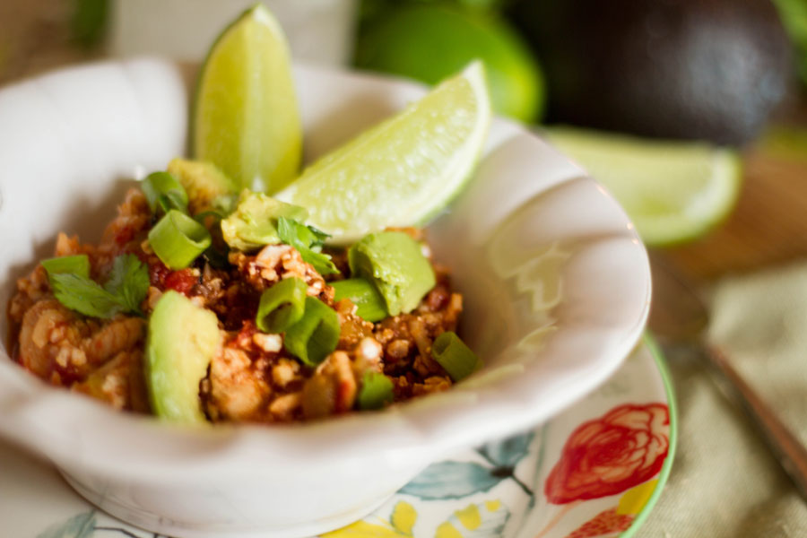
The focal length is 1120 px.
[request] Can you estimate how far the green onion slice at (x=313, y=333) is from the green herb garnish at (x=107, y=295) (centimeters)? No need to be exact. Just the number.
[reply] 5
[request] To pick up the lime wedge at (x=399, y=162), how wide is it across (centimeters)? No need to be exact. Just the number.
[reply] 3
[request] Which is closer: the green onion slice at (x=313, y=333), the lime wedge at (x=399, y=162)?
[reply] green onion slice
